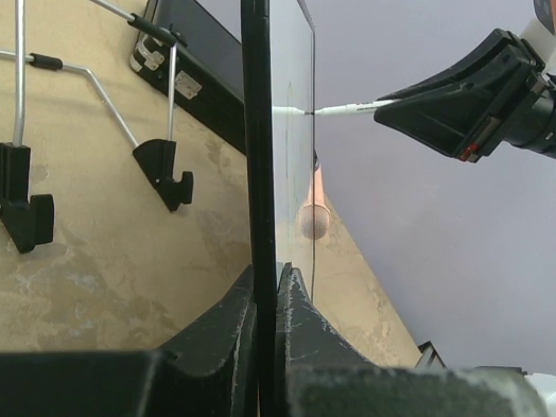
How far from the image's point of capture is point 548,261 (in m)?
0.62

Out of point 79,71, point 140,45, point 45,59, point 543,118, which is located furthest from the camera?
point 140,45

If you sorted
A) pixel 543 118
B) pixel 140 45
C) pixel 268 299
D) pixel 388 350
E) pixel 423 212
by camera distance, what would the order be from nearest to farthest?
1. pixel 268 299
2. pixel 543 118
3. pixel 140 45
4. pixel 388 350
5. pixel 423 212

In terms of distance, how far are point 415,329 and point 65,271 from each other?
61.7 cm

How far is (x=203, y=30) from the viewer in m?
0.57

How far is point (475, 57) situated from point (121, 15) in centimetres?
29.0

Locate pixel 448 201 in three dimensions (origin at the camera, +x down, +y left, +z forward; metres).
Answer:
(-0.013, -0.290, 0.692)

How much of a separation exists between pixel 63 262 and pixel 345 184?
57.5cm

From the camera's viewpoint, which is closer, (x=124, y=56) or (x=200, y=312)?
(x=200, y=312)

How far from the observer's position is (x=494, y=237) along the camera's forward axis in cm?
65.9

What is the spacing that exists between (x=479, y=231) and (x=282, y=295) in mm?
655

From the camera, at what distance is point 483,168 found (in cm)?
66.6

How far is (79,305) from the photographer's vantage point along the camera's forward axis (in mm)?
271

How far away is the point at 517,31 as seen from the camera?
0.63m

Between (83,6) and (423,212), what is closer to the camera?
(83,6)

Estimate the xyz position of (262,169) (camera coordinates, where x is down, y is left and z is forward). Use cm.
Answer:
(-0.9, 0.4, 9.7)

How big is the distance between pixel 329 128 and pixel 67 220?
575 mm

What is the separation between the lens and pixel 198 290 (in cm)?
36.4

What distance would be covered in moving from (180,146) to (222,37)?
0.23 metres

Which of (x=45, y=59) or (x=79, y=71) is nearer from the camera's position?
(x=45, y=59)

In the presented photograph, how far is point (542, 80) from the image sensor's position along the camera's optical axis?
0.30 meters

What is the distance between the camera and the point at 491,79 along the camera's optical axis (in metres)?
0.32

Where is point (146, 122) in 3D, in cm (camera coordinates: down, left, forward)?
(-9.3, 14.1, 45.2)
